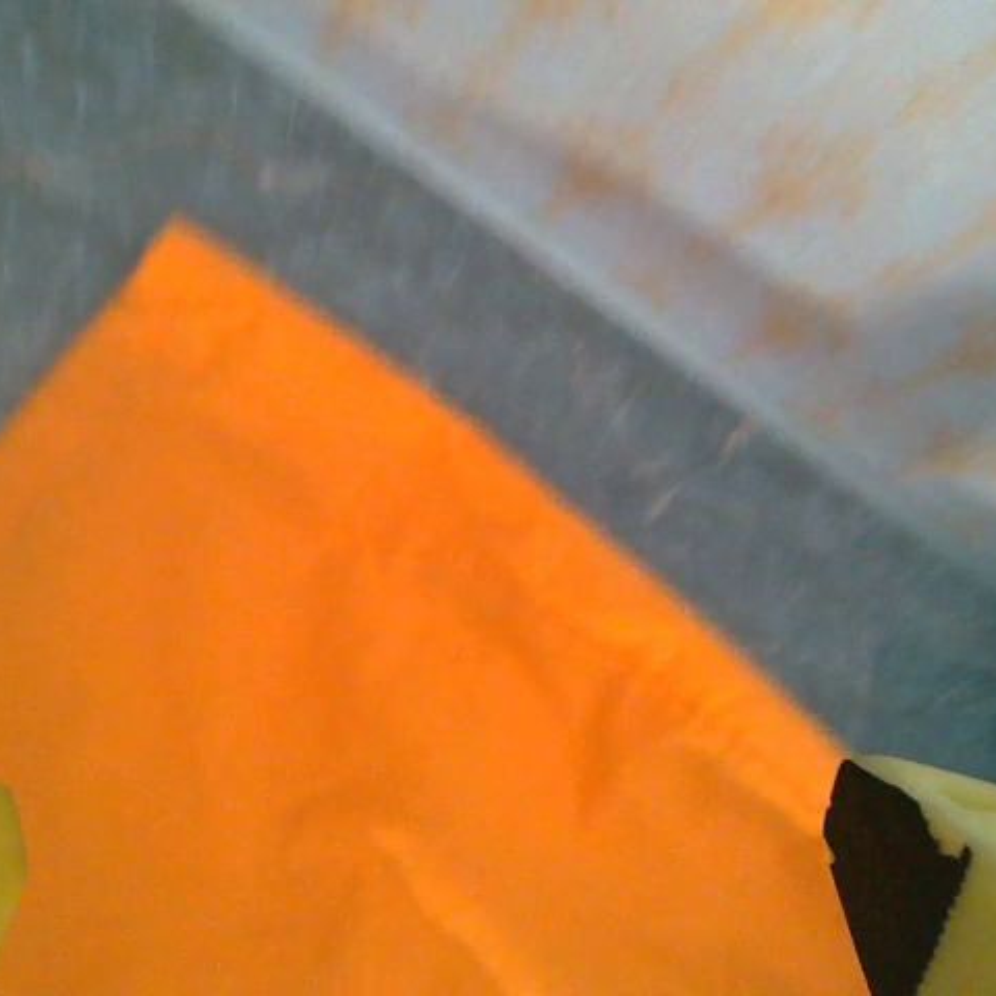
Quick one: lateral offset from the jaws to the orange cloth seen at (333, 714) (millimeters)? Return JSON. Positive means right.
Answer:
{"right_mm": -32}
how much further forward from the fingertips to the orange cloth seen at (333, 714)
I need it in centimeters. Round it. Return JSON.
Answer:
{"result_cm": 17}
